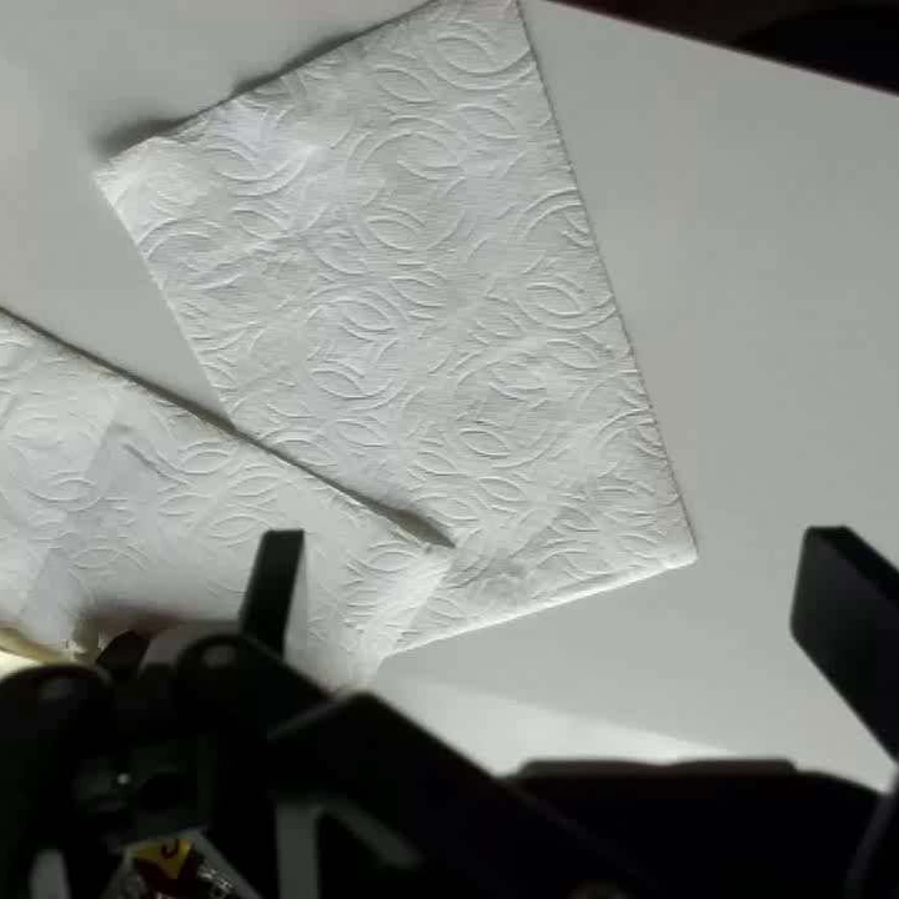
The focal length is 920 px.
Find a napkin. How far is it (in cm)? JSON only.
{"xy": [352, 214], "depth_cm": 39.1}
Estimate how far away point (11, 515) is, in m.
0.468
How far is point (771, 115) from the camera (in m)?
0.365
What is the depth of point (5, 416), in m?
0.444
